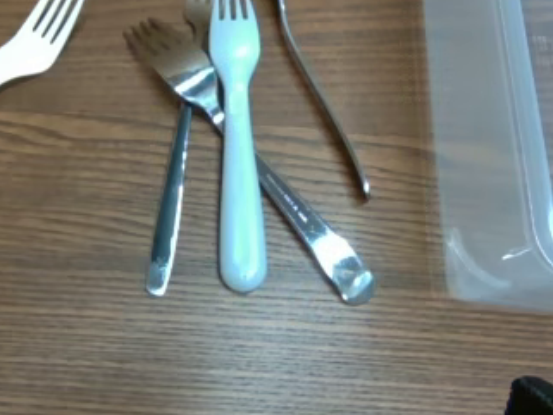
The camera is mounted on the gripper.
> How far away from the viewer does the spot at pixel <43, 42> sit?
A. 62.3 cm
B. 136.7 cm
C. 28.4 cm
C
> Let me know the depth of the spot at pixel <176, 324>.
A. 17.3 cm
B. 25.4 cm
B
> distance from camera to the spot at pixel <140, 50>?
A. 29.3 cm
B. 13.6 cm
C. 6.3 cm
A
> depth from camera for the spot at pixel <202, 336>
A. 108.7 cm
B. 52.5 cm
C. 25.4 cm
C
